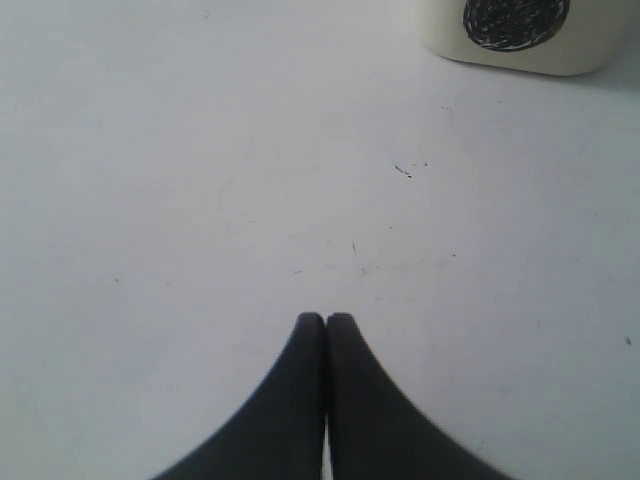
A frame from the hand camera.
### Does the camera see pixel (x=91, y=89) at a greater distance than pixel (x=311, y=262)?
yes

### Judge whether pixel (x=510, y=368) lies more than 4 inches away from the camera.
yes

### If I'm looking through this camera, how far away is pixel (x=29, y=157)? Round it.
12 inches

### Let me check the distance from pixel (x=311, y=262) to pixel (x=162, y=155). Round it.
5 inches

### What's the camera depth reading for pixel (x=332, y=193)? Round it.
12 inches

